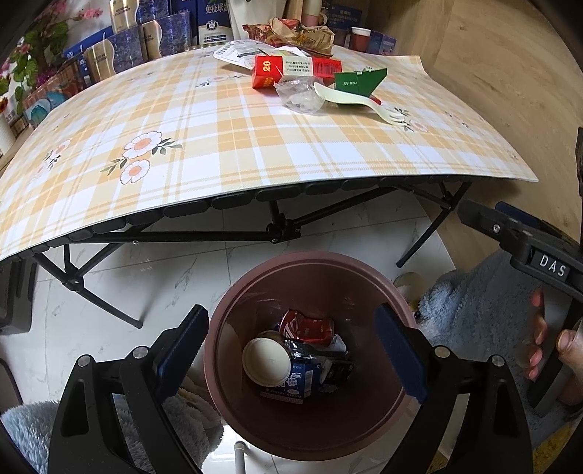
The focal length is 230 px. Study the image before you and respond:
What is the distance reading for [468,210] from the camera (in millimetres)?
126

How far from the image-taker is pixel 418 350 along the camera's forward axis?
0.069 metres

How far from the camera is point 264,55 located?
0.826ft

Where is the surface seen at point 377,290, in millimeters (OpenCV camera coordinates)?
(116, 71, 282)

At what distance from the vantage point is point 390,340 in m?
0.088

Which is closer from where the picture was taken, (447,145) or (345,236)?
(447,145)

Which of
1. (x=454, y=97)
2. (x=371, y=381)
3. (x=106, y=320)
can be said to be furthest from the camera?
(x=106, y=320)

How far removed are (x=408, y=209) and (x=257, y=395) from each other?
830 millimetres

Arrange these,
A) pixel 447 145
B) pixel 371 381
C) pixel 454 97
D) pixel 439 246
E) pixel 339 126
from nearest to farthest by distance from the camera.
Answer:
1. pixel 339 126
2. pixel 447 145
3. pixel 371 381
4. pixel 454 97
5. pixel 439 246

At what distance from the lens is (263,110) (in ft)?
0.622

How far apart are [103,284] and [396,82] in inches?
37.89

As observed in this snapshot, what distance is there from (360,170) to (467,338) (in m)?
0.285

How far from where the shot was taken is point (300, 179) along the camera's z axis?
0.141m

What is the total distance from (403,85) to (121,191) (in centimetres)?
47.8

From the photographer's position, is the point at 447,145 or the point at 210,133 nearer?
the point at 210,133

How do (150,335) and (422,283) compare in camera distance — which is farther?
(422,283)

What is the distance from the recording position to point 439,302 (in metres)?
0.295

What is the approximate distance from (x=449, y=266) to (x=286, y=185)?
2.752 feet

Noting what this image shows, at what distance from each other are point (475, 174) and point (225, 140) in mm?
259

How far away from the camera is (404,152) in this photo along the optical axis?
17.7cm

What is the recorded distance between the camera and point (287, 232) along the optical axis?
0.339 metres

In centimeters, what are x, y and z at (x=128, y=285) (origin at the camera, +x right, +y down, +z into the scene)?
(-50.4, 14.7, 55.5)

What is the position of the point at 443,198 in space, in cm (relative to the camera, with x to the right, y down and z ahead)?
(35.7, -9.3, 43.8)
